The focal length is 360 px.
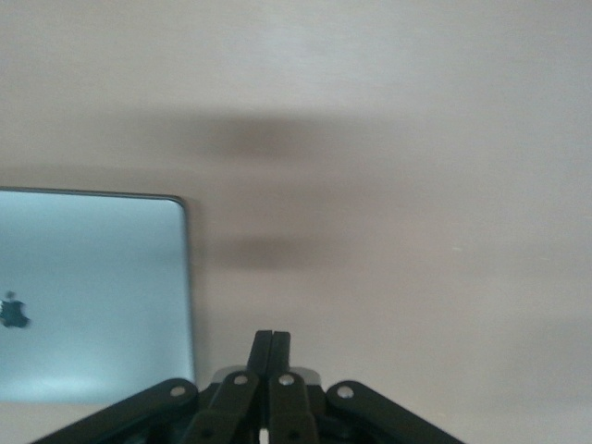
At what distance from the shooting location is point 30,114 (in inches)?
10.20

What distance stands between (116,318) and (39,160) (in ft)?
0.467

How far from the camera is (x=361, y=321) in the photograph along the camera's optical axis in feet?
1.071

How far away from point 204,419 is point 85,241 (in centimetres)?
24.7

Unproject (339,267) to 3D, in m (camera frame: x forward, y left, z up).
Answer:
(0.307, -0.036, -0.038)

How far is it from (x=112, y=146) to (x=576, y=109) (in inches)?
13.83

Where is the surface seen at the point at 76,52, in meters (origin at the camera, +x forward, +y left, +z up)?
(0.246, 0.154, 0.119)

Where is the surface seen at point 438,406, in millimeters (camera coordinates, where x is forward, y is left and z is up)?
(365, -145, -188)

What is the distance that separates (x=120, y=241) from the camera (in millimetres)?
285

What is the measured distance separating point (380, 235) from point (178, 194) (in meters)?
0.167

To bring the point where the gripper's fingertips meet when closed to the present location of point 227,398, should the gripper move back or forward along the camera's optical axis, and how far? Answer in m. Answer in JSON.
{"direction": "back", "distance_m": 0.057}

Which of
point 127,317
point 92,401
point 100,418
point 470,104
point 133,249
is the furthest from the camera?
point 92,401

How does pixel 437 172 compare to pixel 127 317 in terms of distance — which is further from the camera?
pixel 127 317

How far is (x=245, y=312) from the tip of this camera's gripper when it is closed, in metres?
0.161

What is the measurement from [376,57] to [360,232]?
5.23 inches

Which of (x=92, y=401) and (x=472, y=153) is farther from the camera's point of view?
(x=92, y=401)

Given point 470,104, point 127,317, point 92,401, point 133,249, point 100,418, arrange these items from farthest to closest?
point 92,401 > point 127,317 > point 133,249 > point 470,104 > point 100,418

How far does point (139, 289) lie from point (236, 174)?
5.08 inches

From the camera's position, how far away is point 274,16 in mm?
242

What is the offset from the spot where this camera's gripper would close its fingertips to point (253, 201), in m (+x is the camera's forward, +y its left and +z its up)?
(0.122, 0.025, 0.077)

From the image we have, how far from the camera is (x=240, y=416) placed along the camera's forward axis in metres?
0.093

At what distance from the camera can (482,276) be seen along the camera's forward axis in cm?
31.4

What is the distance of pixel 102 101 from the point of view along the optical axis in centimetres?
25.7

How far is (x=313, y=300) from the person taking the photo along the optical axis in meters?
0.318

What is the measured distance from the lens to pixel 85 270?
0.294 metres

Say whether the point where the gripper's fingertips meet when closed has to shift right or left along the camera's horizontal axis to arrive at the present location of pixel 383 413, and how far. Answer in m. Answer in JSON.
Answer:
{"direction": "right", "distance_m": 0.035}
